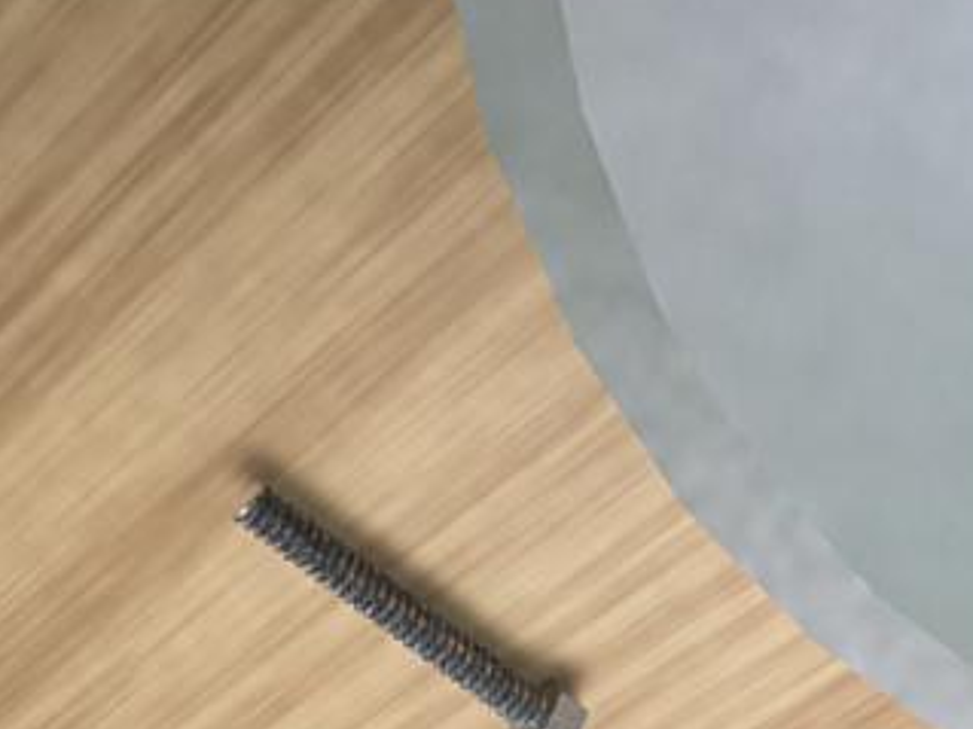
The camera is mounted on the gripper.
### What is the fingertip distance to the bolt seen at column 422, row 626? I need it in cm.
The bolt seen at column 422, row 626 is 0.5 cm away.

